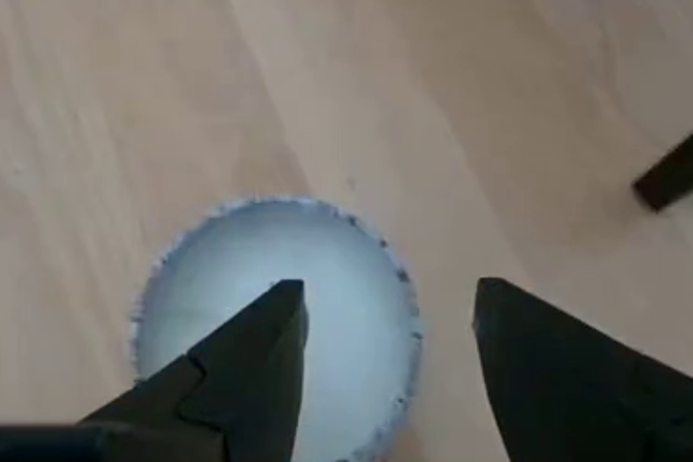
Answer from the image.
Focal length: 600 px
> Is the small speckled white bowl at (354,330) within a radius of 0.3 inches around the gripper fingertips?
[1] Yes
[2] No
[2] No
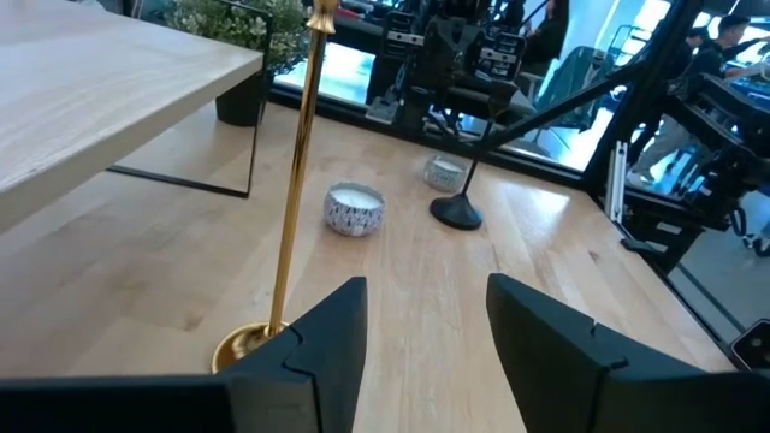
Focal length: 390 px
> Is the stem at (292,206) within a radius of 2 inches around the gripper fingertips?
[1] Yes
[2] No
[2] No
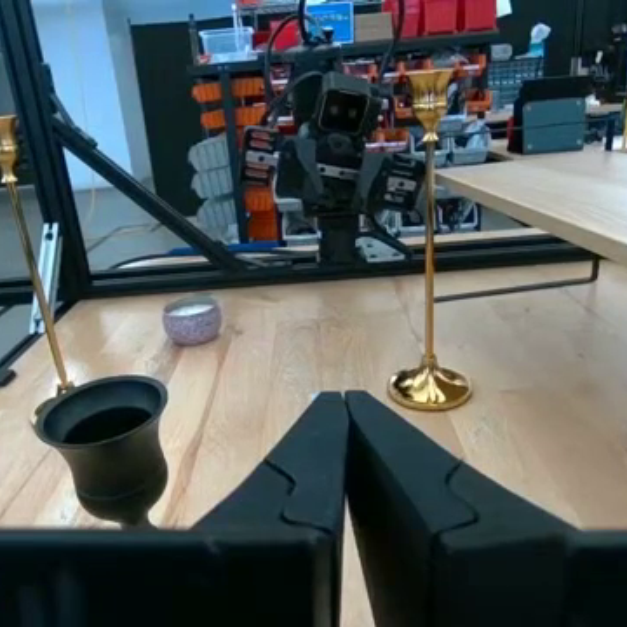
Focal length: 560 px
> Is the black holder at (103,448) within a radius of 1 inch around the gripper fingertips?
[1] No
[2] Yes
[1] No
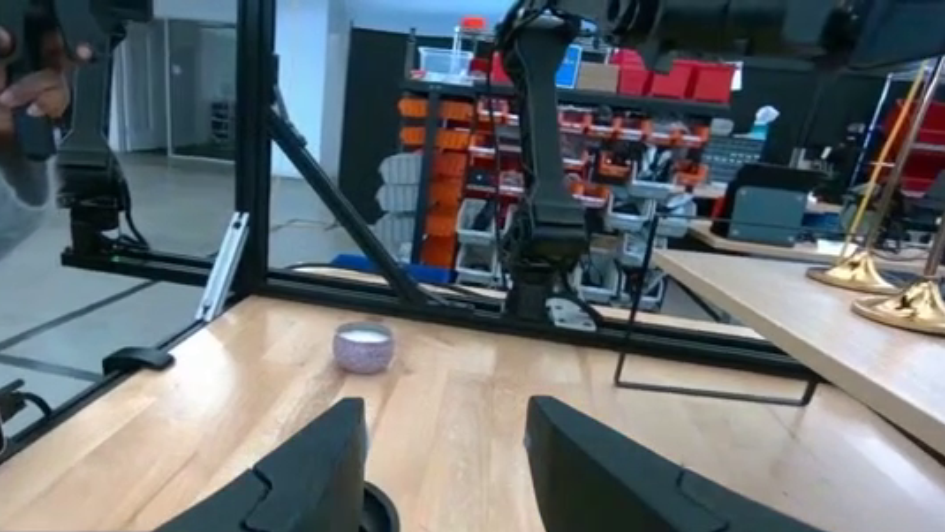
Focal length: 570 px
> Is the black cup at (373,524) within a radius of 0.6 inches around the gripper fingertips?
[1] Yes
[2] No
[2] No
